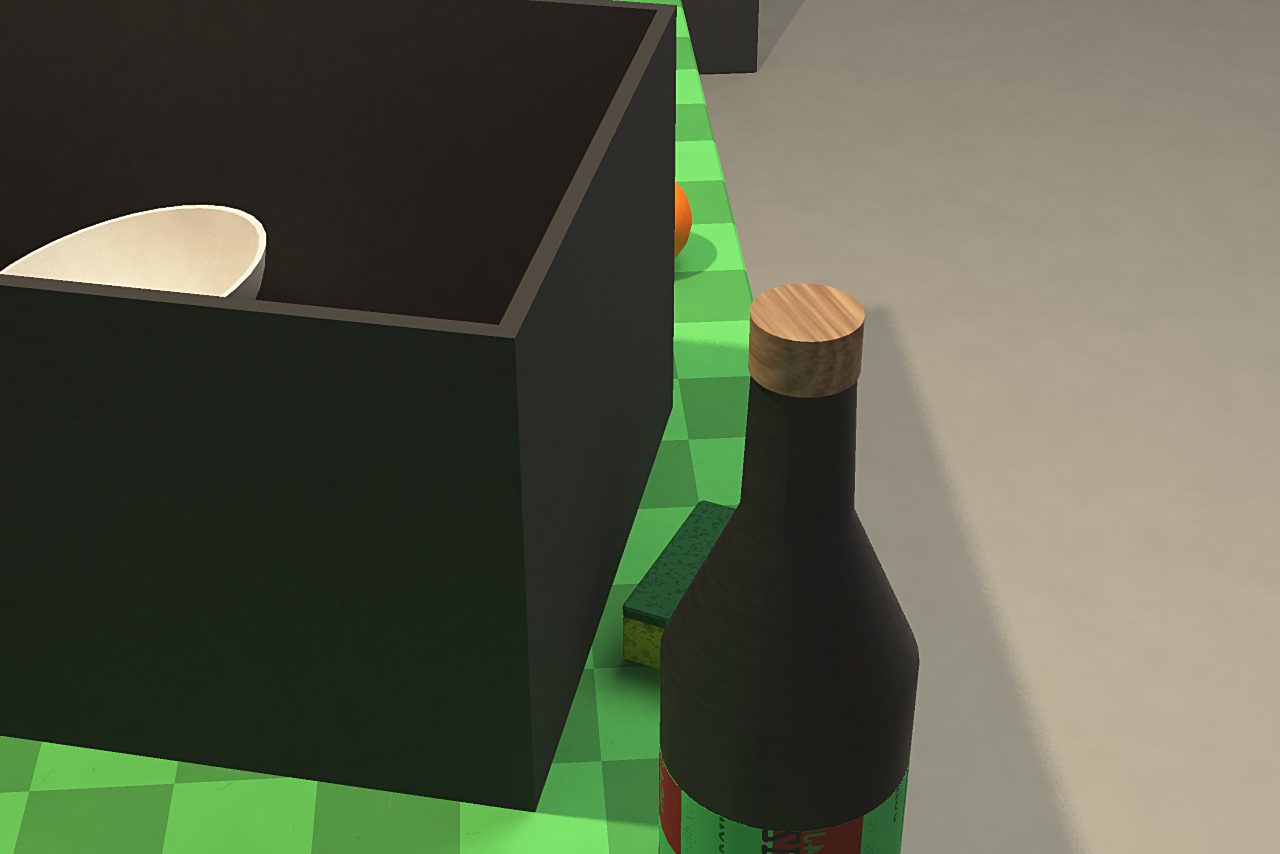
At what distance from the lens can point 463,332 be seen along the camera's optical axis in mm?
665

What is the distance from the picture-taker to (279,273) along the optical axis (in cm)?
102.2

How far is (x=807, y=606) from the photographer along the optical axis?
0.542 m

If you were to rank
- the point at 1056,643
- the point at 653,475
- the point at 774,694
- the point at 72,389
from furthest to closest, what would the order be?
the point at 1056,643
the point at 653,475
the point at 72,389
the point at 774,694

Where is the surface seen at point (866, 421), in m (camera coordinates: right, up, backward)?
(0.259, 0.006, -2.259)

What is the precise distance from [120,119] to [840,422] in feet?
1.914

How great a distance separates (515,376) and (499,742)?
170mm

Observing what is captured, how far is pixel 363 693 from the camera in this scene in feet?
2.515

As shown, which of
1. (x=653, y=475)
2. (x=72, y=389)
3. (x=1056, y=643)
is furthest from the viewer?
(x=1056, y=643)

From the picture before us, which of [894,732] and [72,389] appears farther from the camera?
[72,389]

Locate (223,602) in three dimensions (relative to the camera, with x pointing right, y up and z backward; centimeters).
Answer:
(-15.9, -6.7, -75.5)

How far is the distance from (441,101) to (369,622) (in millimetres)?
307

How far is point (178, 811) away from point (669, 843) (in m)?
0.265

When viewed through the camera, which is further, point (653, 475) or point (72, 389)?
point (653, 475)

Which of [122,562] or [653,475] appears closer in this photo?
[122,562]

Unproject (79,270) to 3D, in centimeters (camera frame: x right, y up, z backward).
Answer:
(-25.9, 7.2, -91.2)

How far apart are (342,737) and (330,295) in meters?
0.311

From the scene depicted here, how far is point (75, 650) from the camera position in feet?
2.575

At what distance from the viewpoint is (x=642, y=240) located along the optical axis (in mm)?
884

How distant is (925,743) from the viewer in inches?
71.48

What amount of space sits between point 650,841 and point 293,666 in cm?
15.5

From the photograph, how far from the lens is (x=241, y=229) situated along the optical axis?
0.888m

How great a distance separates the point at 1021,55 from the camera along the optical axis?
10.255ft
